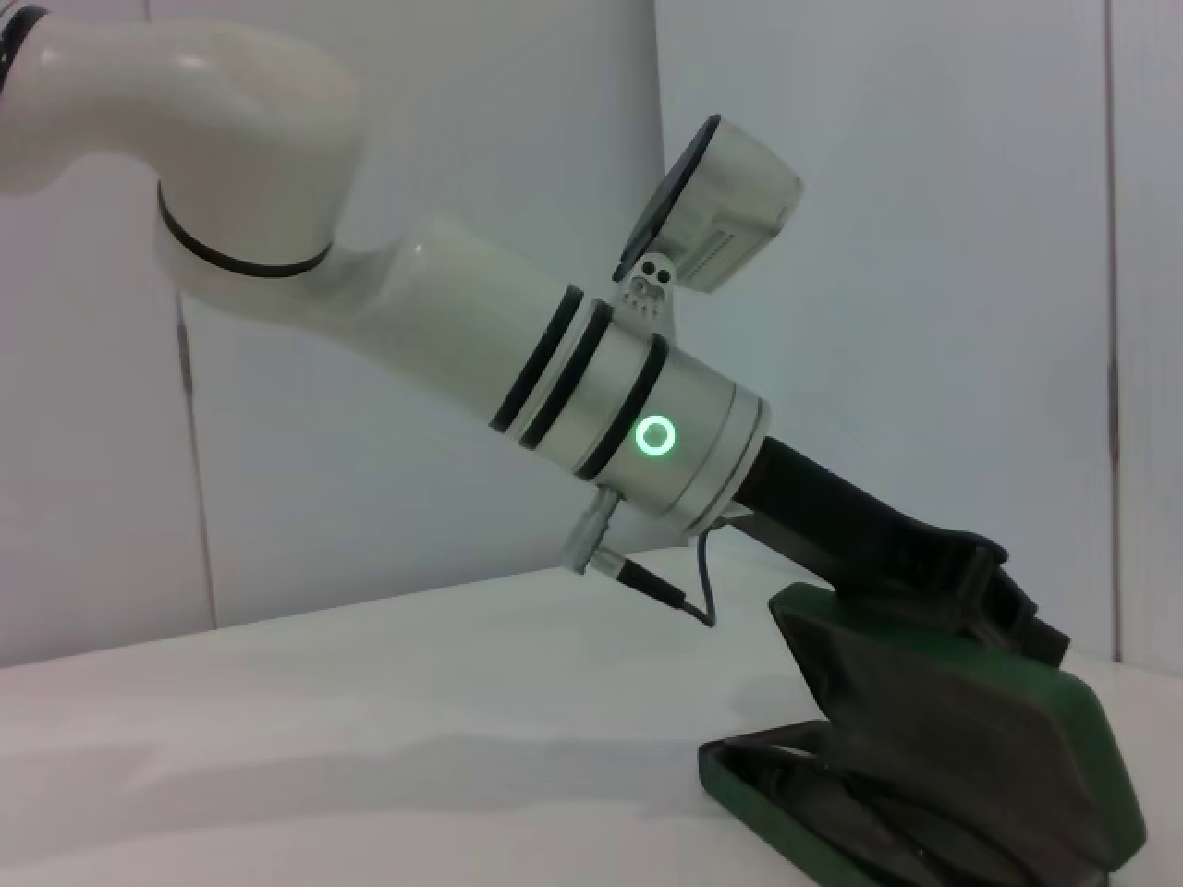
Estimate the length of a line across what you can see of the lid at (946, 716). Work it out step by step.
True size ≈ 13.6 cm
Opposite edges: (775, 620), (1142, 827)
Apparent size = √((1142 − 775)² + (827 − 620)²) = 421 px
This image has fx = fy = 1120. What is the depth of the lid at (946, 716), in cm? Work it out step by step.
Distance from the camera = focal length × true size / apparent size = 1120 × 13.6 / 421 = 36.2 cm
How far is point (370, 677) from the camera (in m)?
0.57
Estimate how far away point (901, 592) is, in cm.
37.2
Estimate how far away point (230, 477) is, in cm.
70.9
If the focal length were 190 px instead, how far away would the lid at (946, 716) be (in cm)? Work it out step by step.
Distance from the camera = focal length × true size / apparent size = 190 × 13.6 / 421 = 6.1 cm
